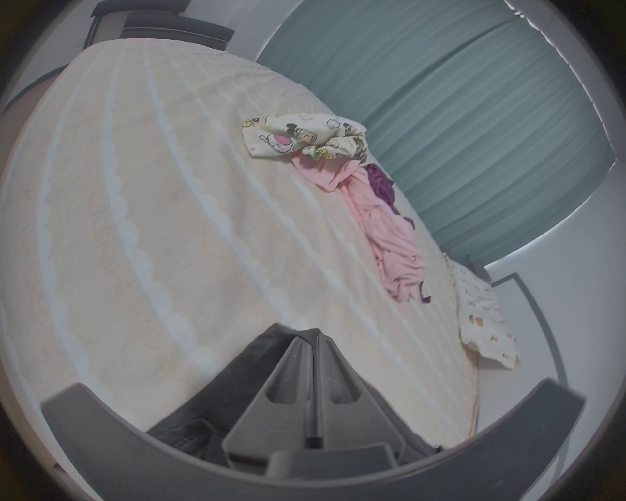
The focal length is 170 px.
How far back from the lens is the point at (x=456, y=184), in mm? 1014 mm
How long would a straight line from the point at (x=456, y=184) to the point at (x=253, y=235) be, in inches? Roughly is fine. 60 in
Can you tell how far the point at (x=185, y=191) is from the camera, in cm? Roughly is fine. 14 cm
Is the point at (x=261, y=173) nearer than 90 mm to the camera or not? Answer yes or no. no
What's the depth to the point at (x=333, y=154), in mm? 274 mm
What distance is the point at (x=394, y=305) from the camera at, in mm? 274 mm
